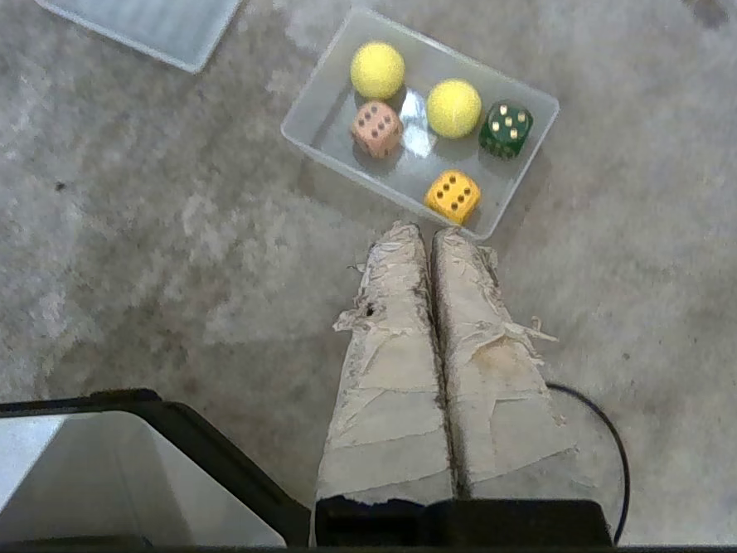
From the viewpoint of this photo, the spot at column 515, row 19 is 68.5cm away.
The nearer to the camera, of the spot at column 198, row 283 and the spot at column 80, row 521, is the spot at column 80, row 521.
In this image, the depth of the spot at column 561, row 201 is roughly 64.6cm.
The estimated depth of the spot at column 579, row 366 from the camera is 61.9cm.
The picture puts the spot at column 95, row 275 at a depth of 68.8cm.
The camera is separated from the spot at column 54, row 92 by 73.4cm.
